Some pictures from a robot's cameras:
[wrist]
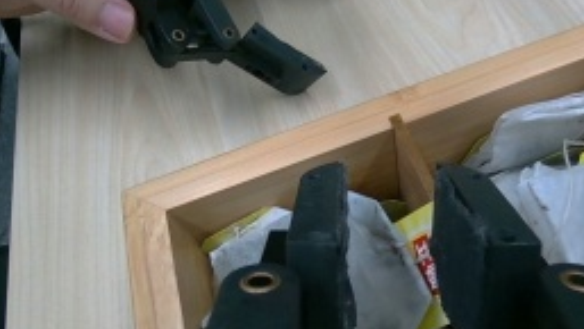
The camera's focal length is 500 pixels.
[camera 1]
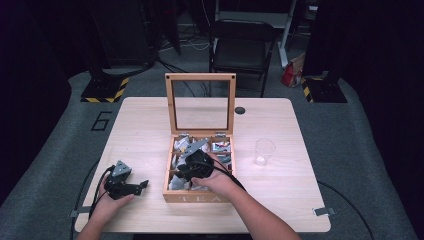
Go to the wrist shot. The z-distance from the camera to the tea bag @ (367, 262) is 0.111 metres.
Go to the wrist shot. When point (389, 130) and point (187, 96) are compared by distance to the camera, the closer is point (389, 130).
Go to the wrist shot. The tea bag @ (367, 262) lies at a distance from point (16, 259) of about 0.187 metres.
